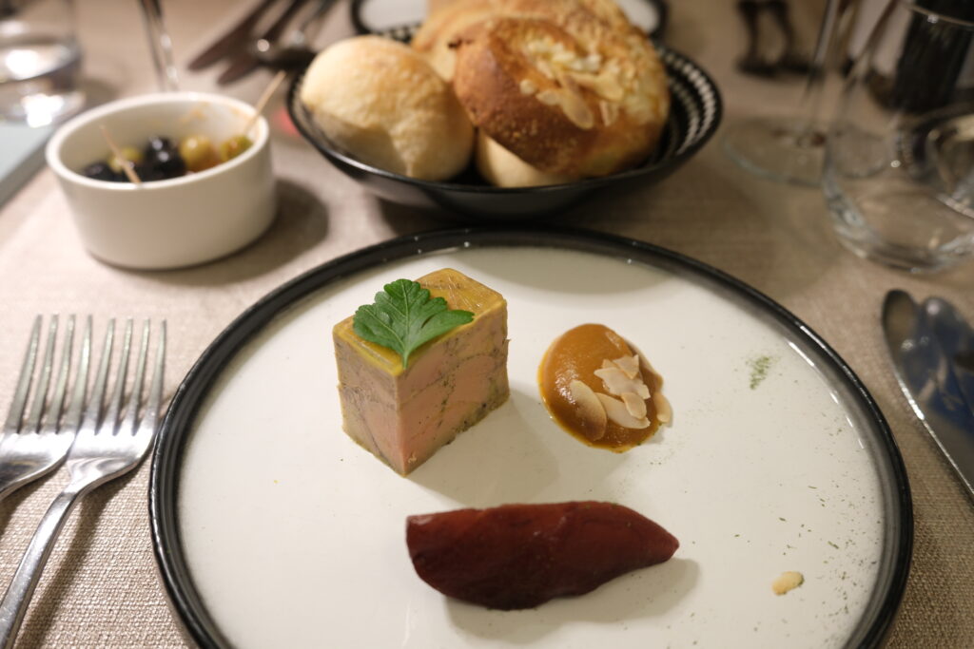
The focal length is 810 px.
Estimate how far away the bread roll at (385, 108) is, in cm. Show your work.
Edge pixels: (313, 60), (468, 163)
True size ≈ 8.2 cm
Size in the image = sqrt((468 - 313)^2 + (163 - 60)^2) = 186 px
Distance = focal length * true size / size in the image = 810 * 8.2 / 186 = 35.7 cm
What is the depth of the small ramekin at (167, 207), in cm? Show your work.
Edge pixels: (46, 163), (272, 163)
True size ≈ 10.2 cm
Size in the image = 272 - 46 = 226 px
Distance = focal length * true size / size in the image = 810 * 10.2 / 226 = 36.6 cm
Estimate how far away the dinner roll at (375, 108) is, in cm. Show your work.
Edge pixels: (315, 56), (469, 162)
True size ≈ 8.2 cm
Size in the image = sqrt((469 - 315)^2 + (162 - 56)^2) = 187 px
Distance = focal length * true size / size in the image = 810 * 8.2 / 187 = 35.5 cm
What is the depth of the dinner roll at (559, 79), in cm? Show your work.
Edge pixels: (453, 89), (668, 89)
True size ≈ 9.2 cm
Size in the image = 668 - 453 = 215 px
Distance = focal length * true size / size in the image = 810 * 9.2 / 215 = 34.7 cm
